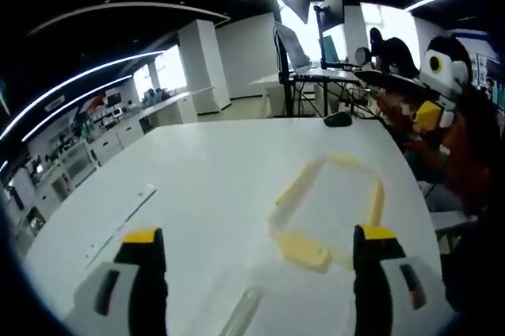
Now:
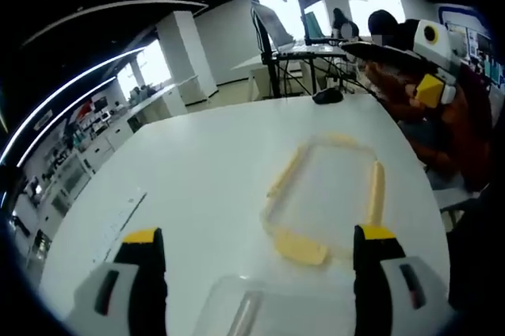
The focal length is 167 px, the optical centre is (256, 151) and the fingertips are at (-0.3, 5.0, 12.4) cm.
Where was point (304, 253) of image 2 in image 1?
[305, 254]
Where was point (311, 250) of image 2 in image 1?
[313, 252]
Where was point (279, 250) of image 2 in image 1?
[282, 251]
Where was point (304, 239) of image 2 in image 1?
[307, 241]
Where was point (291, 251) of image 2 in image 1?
[293, 252]
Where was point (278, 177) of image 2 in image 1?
[287, 188]
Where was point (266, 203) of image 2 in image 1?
[274, 209]
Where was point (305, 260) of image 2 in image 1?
[306, 260]
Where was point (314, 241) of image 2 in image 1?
[316, 243]
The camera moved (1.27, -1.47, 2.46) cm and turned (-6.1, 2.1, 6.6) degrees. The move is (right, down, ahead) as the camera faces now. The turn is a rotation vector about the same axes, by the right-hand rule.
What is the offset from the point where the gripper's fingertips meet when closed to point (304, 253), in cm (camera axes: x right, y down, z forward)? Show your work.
Match in image 1: (305, 254)
Lens distortion: large, but it has little effect on this depth
With the camera's turn undone = (305, 254) rotated by (6.1, -2.1, -6.6) degrees = (306, 225)
Shift in y = 225 - 253 = -28 px
Pixels from centre = 225 - 151 = 74 px
Depth = (focal length * move down - pixels from centre * move ahead) / shift = (167 * (-1.47) - 74 * 2.46) / (-28) = (-245.49 - 182.04) / (-28) = -427.53 / (-28) = 15.3 cm
Right of the camera: about 5.2 cm
Down from the camera: about 11.2 cm
Offset = (right, down, depth) - fingertips = (5.2, 11.2, 15.3) - (-0.3, 5.0, 12.4) = (5.5, 6.2, 2.9) cm
Is that point where the fingertips would close? no
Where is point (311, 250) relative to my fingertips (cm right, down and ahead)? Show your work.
Match in image 1: (313, 252)
Lens distortion: large, but it has little effect on this depth
With the camera's turn undone = (313, 252) rotated by (6.1, -2.1, -6.6) degrees = (313, 222)
Shift in y = 222 - 250 = -28 px
Pixels from centre = 222 - 151 = 71 px
Depth = (focal length * move down - pixels from centre * move ahead) / shift = (167 * (-1.47) - 71 * 2.46) / (-28) = (-245.49 - 174.66) / (-28) = -420.15 / (-28) = 15.0 cm
Right of the camera: about 6.0 cm
Down from the camera: about 10.7 cm
Offset = (right, down, depth) - fingertips = (6.0, 10.7, 15.0) - (-0.3, 5.0, 12.4) = (6.3, 5.7, 2.6) cm
Is that point where the fingertips would close? no
